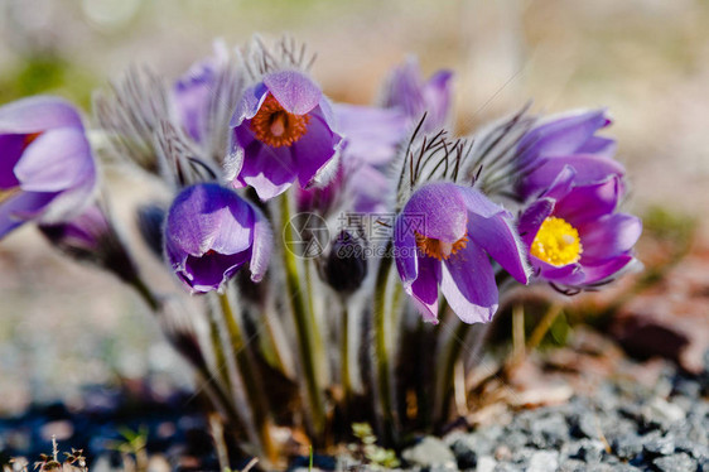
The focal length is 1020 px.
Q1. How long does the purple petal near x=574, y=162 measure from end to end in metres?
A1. 0.036

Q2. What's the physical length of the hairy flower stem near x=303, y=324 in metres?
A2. 0.094

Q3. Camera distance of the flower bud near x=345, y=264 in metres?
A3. 0.367

